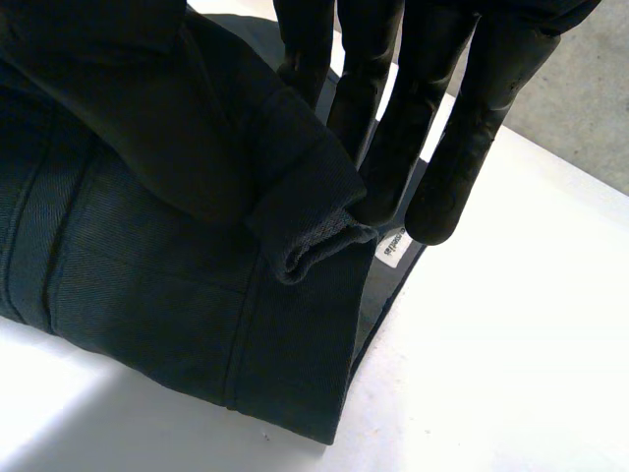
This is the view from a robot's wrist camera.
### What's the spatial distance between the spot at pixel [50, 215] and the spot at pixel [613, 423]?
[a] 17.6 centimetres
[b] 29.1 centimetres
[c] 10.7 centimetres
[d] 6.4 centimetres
[b] 29.1 centimetres

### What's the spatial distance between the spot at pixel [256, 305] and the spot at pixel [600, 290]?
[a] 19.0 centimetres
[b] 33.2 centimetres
[b] 33.2 centimetres

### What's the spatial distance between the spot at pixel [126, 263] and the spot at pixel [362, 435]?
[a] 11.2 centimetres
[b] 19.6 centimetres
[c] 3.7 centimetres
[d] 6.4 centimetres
[a] 11.2 centimetres

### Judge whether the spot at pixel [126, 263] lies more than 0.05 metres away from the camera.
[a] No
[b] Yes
[b] Yes

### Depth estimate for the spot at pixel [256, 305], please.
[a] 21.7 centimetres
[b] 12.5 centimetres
[b] 12.5 centimetres

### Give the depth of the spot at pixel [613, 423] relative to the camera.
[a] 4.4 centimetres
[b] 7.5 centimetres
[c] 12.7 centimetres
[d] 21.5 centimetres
[d] 21.5 centimetres

